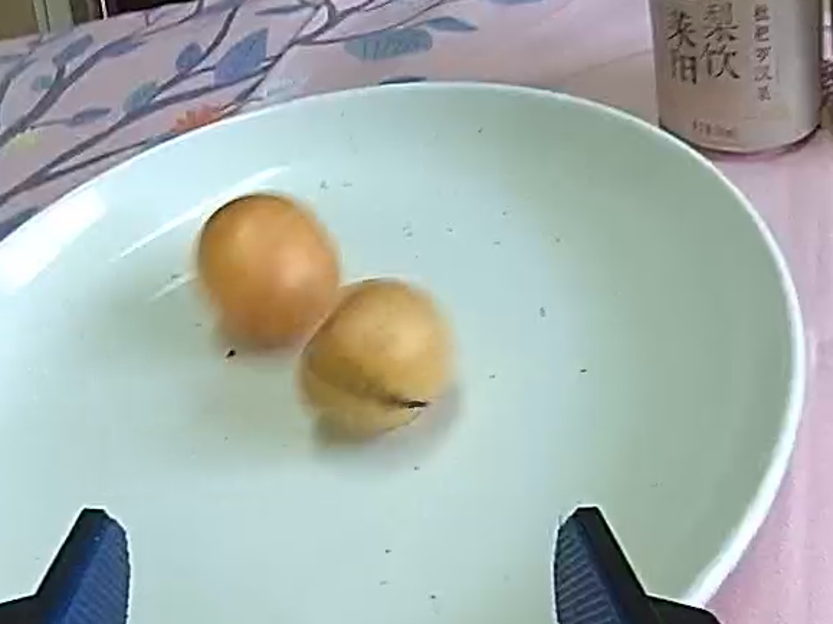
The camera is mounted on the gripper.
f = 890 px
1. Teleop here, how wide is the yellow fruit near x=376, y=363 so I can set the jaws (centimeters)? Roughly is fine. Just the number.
4
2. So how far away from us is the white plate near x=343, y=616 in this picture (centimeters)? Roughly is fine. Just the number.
19
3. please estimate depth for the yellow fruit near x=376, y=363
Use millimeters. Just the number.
206
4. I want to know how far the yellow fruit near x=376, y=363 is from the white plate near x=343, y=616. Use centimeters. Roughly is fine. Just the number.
6
